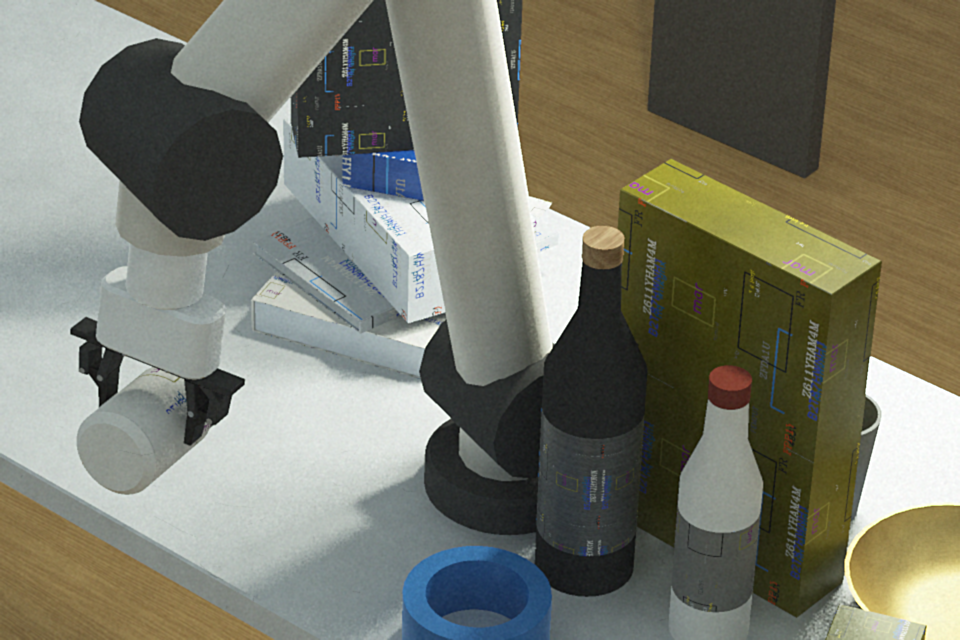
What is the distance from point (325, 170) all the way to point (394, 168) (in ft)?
0.266

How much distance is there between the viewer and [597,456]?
231.4 cm

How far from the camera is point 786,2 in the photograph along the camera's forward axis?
422.1 cm

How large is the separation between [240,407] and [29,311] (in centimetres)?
22.6

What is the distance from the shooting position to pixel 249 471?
250.6 centimetres

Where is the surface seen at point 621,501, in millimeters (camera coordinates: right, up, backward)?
(105, -135, -2348)

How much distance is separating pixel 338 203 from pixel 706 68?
177.5 cm

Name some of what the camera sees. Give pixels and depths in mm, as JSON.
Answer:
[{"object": "jar", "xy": [136, 433], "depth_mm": 2198}]

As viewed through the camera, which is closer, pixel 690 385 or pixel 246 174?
pixel 246 174

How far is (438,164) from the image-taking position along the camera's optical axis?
7.403ft

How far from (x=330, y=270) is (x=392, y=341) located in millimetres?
95

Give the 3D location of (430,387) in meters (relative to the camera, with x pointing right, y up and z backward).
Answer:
(-0.038, -0.052, -2.451)

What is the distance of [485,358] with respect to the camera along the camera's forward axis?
2.374 metres

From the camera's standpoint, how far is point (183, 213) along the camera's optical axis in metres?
2.102

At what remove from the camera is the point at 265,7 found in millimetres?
2098

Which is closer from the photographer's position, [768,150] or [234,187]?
[234,187]

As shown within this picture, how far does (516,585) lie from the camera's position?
2.344 m

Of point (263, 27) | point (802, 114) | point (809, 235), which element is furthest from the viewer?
point (802, 114)
